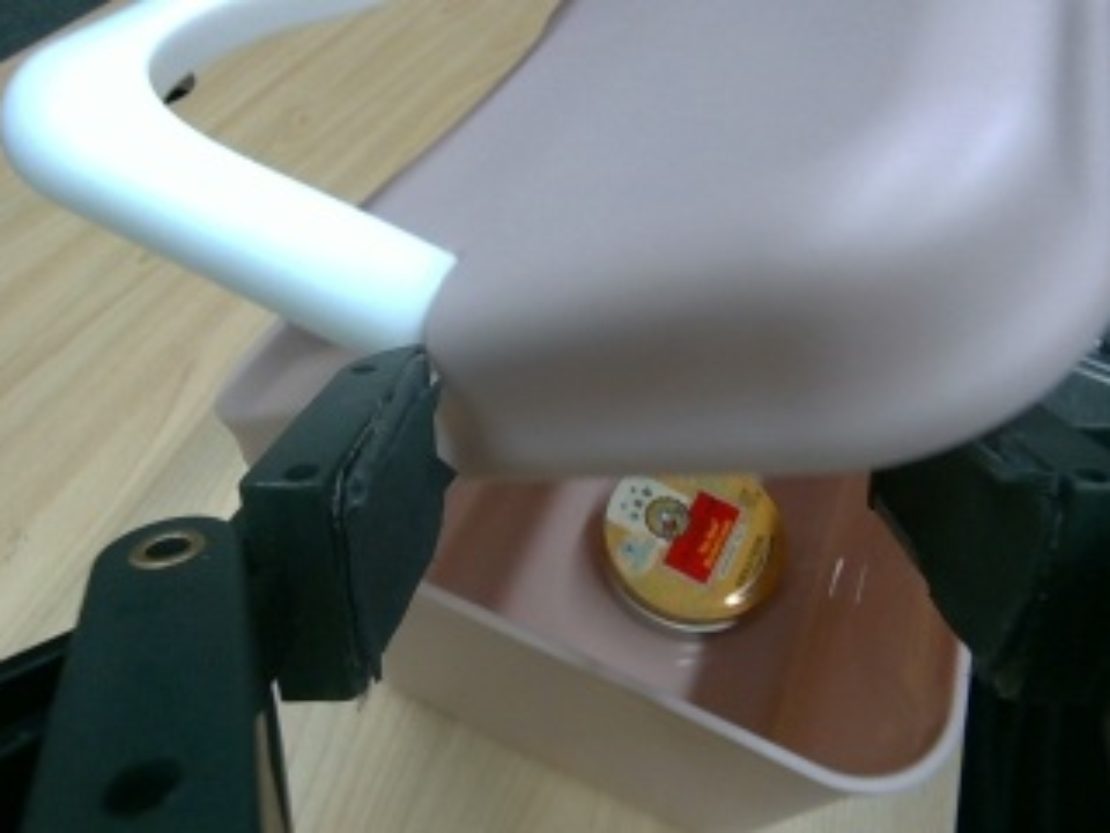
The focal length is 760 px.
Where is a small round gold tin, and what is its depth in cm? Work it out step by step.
Pixel: (695, 536)
Edges: (608, 553), (782, 553)
Size in pixels = 782 − 608 = 174 px
Physical size ≈ 6.8 cm
Distance = focal length × physical size / size in pixels = 760 × 6.8 / 174 = 29.7 cm
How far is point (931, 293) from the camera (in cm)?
7.5
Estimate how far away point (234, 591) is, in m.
0.066
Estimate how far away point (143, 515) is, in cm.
29.5
